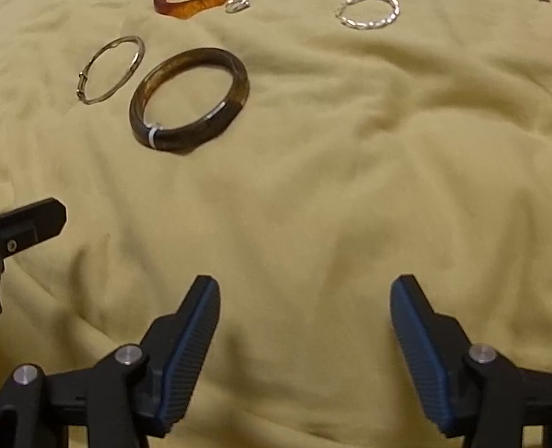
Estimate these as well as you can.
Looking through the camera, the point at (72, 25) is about 30.8 cm away.
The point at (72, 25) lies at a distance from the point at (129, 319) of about 32.3 cm.
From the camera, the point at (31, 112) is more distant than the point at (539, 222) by 14.6 cm.
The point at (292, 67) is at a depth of 19.9 cm.
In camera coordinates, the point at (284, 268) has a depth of 14.9 cm.
